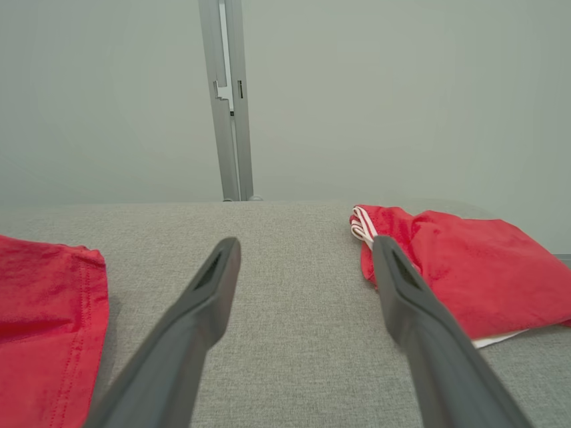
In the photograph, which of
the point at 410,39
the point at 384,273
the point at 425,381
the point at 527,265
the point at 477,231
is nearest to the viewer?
the point at 425,381

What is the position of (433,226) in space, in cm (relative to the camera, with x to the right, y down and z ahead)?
(15.7, 1.3, 34.6)

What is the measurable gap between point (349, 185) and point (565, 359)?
58.9cm

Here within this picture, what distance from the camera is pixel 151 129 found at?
730 millimetres

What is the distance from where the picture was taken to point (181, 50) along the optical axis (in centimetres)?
66.0

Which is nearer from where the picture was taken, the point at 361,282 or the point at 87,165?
the point at 361,282

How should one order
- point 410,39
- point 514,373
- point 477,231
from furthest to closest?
point 410,39 → point 477,231 → point 514,373

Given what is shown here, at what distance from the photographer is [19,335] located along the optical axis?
0.222m

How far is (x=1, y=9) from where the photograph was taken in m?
0.622

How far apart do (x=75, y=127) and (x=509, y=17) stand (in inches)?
36.59

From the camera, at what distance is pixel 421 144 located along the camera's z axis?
0.744 m

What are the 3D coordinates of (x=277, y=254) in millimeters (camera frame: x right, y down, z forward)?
(-8, 43, 351)

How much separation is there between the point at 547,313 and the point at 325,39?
0.601 m

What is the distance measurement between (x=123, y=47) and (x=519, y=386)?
0.794 m

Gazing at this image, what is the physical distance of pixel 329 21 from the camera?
639 mm

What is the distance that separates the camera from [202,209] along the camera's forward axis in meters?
0.463

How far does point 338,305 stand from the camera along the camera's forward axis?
0.282 metres

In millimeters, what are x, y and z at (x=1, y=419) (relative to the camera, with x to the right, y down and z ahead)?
(-158, 115, 176)

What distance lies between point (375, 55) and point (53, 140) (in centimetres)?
72.3

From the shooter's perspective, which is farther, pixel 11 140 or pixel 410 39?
pixel 11 140

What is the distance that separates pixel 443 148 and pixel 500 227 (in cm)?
43.3

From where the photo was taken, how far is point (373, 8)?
24.66 inches
